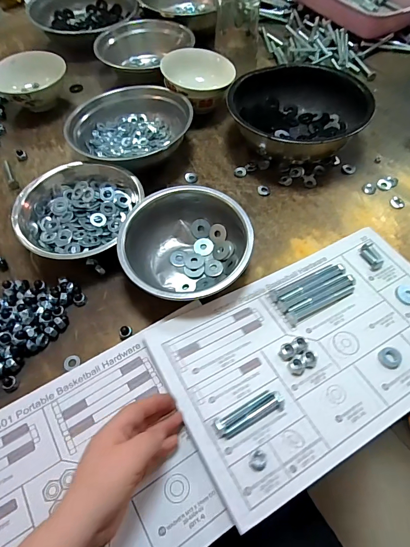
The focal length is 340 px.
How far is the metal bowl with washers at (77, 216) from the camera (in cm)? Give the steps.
Opposite edges: (16, 197), (144, 197)
Real size ≈ 19.6 cm
Size in the image = 144 - 16 = 128 px
Distance = focal length * real size / size in the image = 340 * 19.6 / 128 = 52.1 cm
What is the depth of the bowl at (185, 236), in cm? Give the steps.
Opposite edges: (117, 243), (254, 243)
Real size ≈ 19.0 cm
Size in the image = 254 - 117 = 137 px
Distance = focal length * real size / size in the image = 340 * 19.0 / 137 = 47.2 cm
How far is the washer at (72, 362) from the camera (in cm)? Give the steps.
Opposite edges: (63, 367), (79, 358)
Real size ≈ 2.3 cm
Size in the image = sqrt((79 - 63)^2 + (367 - 358)^2) = 18 px
Distance = focal length * real size / size in the image = 340 * 2.3 / 18 = 43.4 cm
